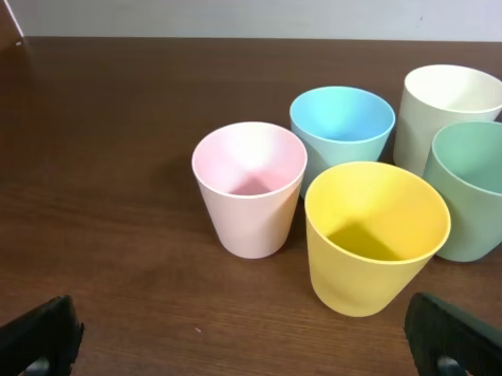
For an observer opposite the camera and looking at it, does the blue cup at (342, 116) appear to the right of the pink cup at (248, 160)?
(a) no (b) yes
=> (a) no
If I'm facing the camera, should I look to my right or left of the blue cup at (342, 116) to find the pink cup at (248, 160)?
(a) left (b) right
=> (b) right
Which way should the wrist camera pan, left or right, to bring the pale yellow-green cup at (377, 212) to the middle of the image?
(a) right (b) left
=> (a) right
